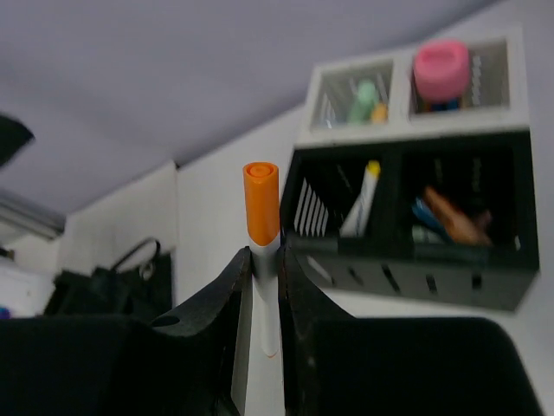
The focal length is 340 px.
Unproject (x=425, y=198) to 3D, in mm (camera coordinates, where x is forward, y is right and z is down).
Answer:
(307, 132, -11)

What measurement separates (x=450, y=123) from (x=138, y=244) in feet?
1.567

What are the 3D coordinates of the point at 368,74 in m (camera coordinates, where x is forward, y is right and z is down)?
(0.345, 0.091, -0.137)

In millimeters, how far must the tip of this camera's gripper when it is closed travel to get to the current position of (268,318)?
44

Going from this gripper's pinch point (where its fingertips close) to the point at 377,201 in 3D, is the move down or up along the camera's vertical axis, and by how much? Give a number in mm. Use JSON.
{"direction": "up", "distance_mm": 26}

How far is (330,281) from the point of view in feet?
1.115

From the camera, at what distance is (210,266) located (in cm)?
47.4

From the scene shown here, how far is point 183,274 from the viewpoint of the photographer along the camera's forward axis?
0.488 metres

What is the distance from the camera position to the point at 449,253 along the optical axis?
22.4 cm

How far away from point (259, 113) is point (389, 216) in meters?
0.375

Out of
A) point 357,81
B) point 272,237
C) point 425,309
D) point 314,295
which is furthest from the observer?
point 357,81

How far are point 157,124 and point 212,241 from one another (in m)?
0.218

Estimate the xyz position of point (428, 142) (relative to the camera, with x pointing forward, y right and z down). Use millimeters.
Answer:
(270, 118, -54)

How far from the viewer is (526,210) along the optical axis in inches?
8.45

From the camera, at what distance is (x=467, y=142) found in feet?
0.840

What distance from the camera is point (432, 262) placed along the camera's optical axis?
0.228 meters

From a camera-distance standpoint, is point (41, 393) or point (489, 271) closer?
point (41, 393)

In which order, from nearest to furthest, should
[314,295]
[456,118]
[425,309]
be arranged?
[314,295], [456,118], [425,309]

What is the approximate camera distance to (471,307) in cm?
29.8

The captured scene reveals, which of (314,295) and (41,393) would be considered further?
(314,295)

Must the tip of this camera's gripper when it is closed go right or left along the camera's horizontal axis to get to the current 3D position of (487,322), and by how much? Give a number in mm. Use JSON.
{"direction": "right", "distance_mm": 26}

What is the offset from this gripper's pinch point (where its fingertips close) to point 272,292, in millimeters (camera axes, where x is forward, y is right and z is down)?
(11, 2, 19)

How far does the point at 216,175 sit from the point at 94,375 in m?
0.536

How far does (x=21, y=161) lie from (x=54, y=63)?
0.212 m

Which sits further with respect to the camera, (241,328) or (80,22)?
(80,22)

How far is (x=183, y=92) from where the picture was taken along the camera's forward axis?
51.4cm

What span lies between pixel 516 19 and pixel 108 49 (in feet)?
1.749
